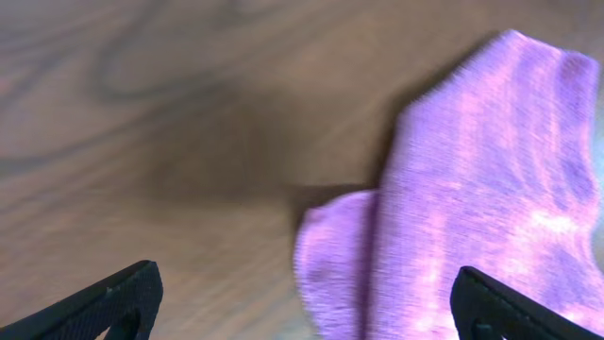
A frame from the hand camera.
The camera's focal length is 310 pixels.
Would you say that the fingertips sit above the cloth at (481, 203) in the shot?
no

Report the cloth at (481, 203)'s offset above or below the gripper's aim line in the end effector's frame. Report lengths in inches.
down 1.3

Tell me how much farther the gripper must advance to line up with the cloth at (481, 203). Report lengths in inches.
3.8

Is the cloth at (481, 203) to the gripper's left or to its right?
right

